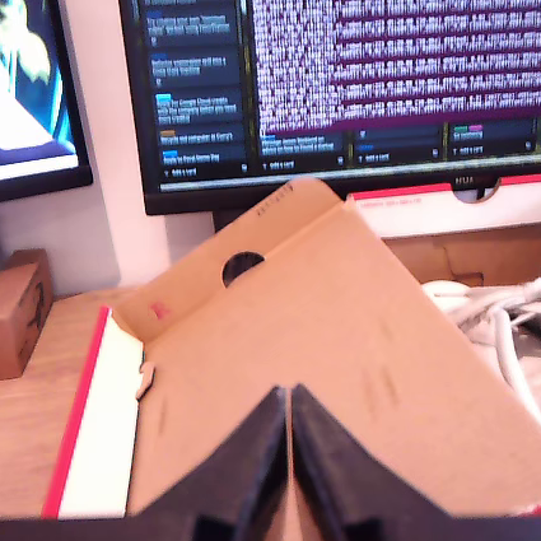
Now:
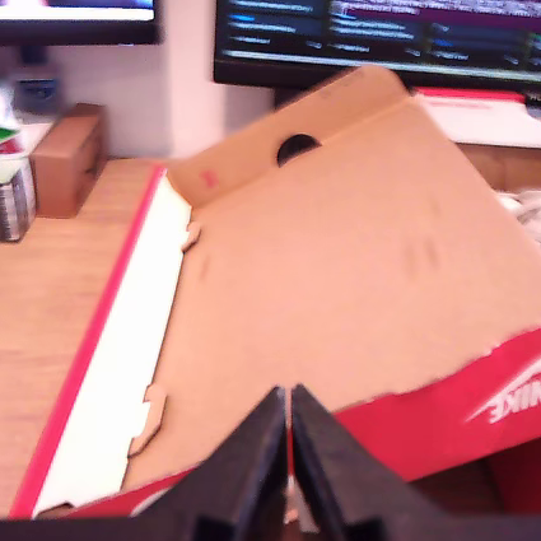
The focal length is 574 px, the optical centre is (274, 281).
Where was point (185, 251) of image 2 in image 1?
[140, 399]
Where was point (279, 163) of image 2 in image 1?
[226, 283]
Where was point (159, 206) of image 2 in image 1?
[108, 354]
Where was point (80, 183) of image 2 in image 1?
[24, 339]
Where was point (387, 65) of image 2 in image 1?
[315, 175]
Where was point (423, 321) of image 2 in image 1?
hidden
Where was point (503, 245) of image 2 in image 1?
[459, 371]
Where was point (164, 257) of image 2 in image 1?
[118, 413]
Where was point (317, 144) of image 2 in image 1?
[261, 259]
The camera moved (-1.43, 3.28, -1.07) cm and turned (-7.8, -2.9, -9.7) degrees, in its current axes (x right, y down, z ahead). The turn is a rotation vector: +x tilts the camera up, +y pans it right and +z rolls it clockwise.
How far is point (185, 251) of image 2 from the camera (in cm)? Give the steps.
In image 1: (140, 399)
Lens distortion: small
Corrected for the turn = (140, 399) rotated by (7.8, 2.9, 9.7) degrees = (161, 298)
Disparity in y = 298 - 251 = 47 px
Pixels from centre = 298 - 281 = 17 px
Depth = (focal length × move down - pixels from centre × move ahead) / disparity = (574 × 3.28 - 17 × (-1.07)) / 47 = (1882.72 - (-18.19)) / 47 = 1900.91 / 47 = 40.4 cm
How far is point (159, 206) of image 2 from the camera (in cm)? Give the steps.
In image 1: (108, 354)
Lens distortion: small
Corrected for the turn = (108, 354) rotated by (7.8, 2.9, 9.7) degrees = (137, 249)
Disparity in y = 249 - 206 = 43 px
Pixels from centre = 249 - 281 = -32 px
Depth = (focal length × move down - pixels from centre × move ahead) / disparity = (574 × 3.28 - (-32) × (-1.07)) / 43 = (1882.72 - 34.24) / 43 = 1848.48 / 43 = 43.0 cm
